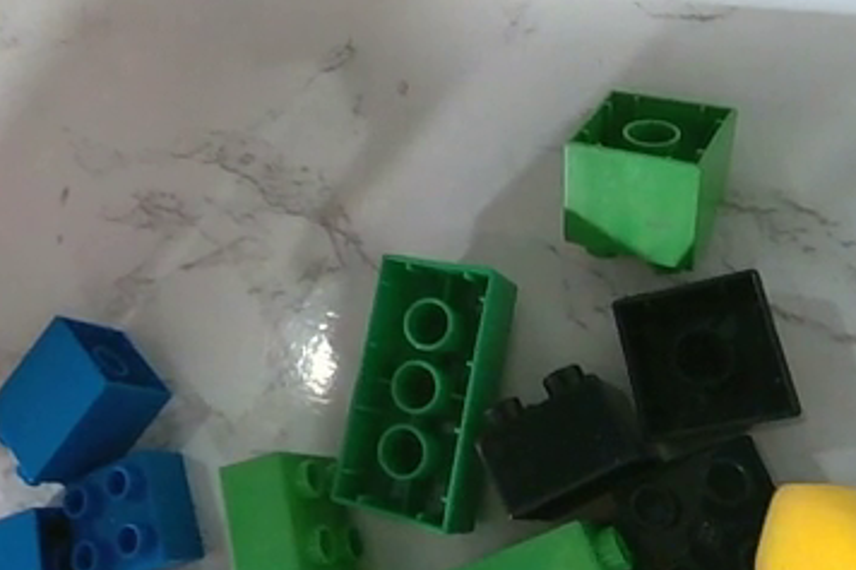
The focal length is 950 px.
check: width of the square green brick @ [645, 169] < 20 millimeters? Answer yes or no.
no
